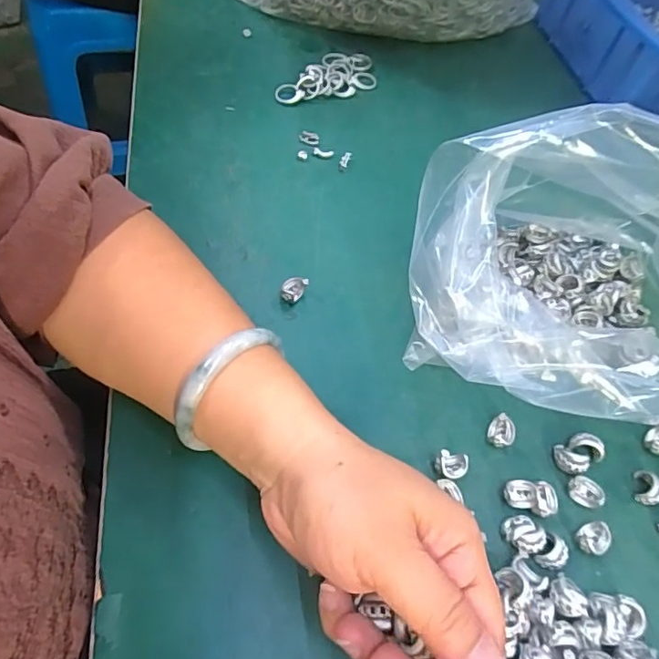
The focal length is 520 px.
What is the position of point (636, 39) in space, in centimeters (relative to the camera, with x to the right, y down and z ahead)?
(25.7, -24.6, 43.5)

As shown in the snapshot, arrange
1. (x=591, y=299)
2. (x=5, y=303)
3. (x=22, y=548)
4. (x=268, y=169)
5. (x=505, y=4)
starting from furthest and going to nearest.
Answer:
1. (x=505, y=4)
2. (x=268, y=169)
3. (x=591, y=299)
4. (x=5, y=303)
5. (x=22, y=548)

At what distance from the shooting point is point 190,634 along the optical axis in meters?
0.246

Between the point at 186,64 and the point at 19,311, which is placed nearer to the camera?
the point at 19,311

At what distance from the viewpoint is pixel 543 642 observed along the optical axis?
0.258 meters

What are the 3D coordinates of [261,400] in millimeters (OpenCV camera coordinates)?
(-30, 30, 225)

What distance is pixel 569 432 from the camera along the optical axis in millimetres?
322

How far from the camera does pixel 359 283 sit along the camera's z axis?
1.165 ft

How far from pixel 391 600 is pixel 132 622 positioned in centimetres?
13.1

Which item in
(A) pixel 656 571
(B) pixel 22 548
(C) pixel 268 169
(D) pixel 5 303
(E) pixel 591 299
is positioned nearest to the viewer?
(B) pixel 22 548

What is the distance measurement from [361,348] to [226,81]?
0.895 ft

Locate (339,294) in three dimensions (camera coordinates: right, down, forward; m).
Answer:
(0.006, -0.025, 0.349)

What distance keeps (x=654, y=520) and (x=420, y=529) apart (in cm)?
18.2

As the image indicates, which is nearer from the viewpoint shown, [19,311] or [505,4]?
[19,311]

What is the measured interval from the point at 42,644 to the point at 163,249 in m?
0.176

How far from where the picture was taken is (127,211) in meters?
0.271

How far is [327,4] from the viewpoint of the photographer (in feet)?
1.502

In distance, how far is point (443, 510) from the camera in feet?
0.678

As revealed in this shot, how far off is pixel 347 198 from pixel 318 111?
104mm

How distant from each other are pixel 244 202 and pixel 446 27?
0.880 ft

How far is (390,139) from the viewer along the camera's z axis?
433 millimetres

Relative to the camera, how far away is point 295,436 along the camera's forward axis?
0.216 m

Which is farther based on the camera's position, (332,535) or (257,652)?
(257,652)
